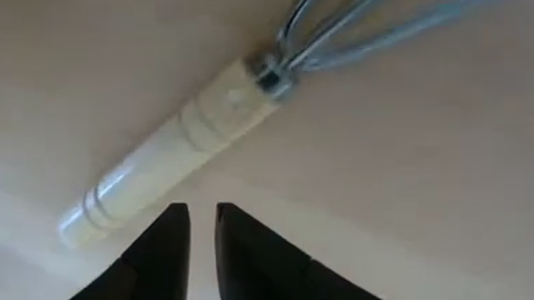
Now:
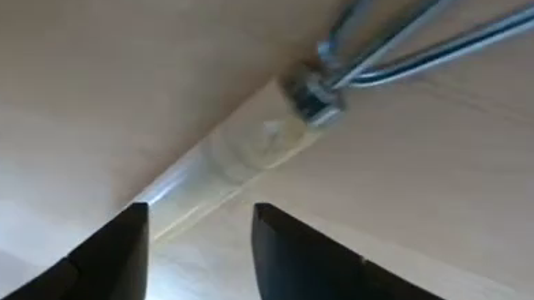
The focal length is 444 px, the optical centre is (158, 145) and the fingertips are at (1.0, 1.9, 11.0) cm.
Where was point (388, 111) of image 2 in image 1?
[332, 91]
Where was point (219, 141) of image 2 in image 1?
[190, 111]
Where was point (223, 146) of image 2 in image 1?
[193, 114]
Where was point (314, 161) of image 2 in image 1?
[270, 138]
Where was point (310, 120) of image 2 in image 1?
[269, 92]
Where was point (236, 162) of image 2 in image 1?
[204, 127]
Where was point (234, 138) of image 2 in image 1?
[203, 107]
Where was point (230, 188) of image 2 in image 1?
[197, 155]
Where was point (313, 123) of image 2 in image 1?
[272, 95]
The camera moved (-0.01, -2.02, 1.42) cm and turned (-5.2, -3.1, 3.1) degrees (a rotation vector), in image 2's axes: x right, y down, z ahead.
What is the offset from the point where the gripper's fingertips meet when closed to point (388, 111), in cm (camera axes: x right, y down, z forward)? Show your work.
Same point in image 1: (332, 91)
Lens distortion: small
Without the rotation = (332, 91) rotated by (5.2, 3.1, -3.1) degrees = (359, 37)
Disparity in y = 37 − 111 = -74 px
Pixels from centre = 37 − 145 = -108 px
Depth = (focal length × move down − pixels from centre × move ahead) ÷ disparity = (444 × (-2.02) − (-108) × 1.42) ÷ (-74) = (-896.88 − (-153.36)) ÷ (-74) = -743.52 ÷ (-74) = 10.0 cm
Right of the camera = (x − centre x) × depth ÷ focal length = (388 − 158) × 10.0 ÷ 444 = 5.2 cm
Down from the camera = (y − centre y) × depth ÷ focal length = (111 − 145) × 10.0 ÷ 444 = -0.8 cm
Offset = (right, down, depth) − fingertips = (5.2, -0.8, 10.0) − (1.0, 1.9, 11.0) = (4.2, -2.7, -1.0) cm
Would the fingertips close on that exact spot? no
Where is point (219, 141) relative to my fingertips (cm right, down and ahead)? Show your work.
Same point in image 1: (190, 111)
Lens distortion: small
Without the rotation = (190, 111) rotated by (5.2, 3.1, -3.1) degrees = (212, 67)
Disparity in y = 67 − 141 = -74 px
Pixels from centre = 67 − 145 = -78 px
Depth = (focal length × move down − pixels from centre × move ahead) ÷ disparity = (444 × (-2.02) − (-78) × 1.42) ÷ (-74) = (-896.88 − (-110.76)) ÷ (-74) = -786.12 ÷ (-74) = 10.6 cm
Right of the camera = (x − centre x) × depth ÷ focal length = (219 − 158) × 10.6 ÷ 444 = 1.5 cm
Down from the camera = (y − centre y) × depth ÷ focal length = (141 − 145) × 10.6 ÷ 444 = -0.1 cm
Offset = (right, down, depth) − fingertips = (1.5, -0.1, 10.6) − (1.0, 1.9, 11.0) = (0.5, -2.0, -0.4) cm
Would the fingertips close on that exact spot? no
